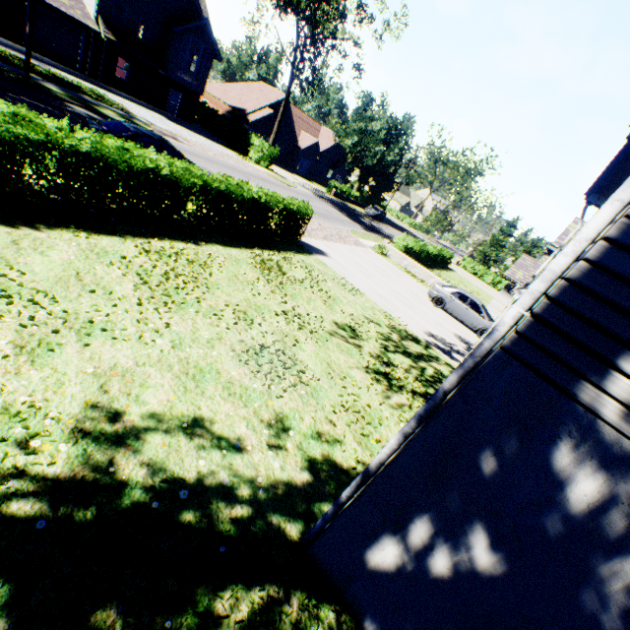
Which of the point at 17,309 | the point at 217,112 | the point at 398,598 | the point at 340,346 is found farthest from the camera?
the point at 217,112

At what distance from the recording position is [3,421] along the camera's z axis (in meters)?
3.59

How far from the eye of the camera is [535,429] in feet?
8.13

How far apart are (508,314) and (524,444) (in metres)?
1.05

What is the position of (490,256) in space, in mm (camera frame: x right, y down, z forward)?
(35874, -11958, 64312)

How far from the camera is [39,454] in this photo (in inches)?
138

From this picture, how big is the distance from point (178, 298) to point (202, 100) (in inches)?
1635

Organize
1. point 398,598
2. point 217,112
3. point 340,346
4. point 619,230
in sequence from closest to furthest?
point 619,230 < point 398,598 < point 340,346 < point 217,112

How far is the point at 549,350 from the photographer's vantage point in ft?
7.80

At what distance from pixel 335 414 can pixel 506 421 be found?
13.8ft

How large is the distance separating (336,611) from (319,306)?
26.0ft

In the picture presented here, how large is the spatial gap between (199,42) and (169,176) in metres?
34.5

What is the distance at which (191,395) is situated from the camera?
203 inches

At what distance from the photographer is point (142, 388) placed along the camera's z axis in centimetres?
481

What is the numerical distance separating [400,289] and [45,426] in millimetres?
16779

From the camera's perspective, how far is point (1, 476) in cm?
320

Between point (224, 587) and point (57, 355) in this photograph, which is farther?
point (57, 355)

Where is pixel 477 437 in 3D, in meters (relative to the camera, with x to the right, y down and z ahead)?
(1.41, 1.06, 2.72)

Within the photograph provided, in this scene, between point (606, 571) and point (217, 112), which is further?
point (217, 112)

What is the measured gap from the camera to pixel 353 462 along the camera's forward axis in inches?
223

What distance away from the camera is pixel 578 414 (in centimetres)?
232

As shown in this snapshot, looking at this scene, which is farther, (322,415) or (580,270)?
(322,415)

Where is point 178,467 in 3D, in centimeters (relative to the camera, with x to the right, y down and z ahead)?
(-178, 199, 412)
